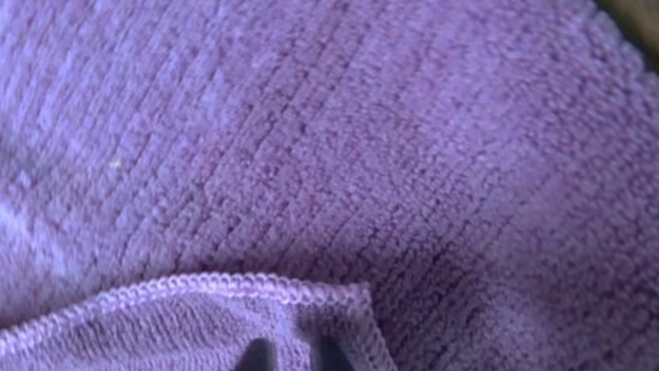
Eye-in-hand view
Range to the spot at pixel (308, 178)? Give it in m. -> 0.123 m.
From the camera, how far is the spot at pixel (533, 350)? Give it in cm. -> 11.3 cm.
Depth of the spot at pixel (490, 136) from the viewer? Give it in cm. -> 11.3 cm.
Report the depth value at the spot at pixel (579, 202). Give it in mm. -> 105 mm.
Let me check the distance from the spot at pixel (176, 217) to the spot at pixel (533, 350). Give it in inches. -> 3.9 in.
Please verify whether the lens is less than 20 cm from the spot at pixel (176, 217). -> Yep.
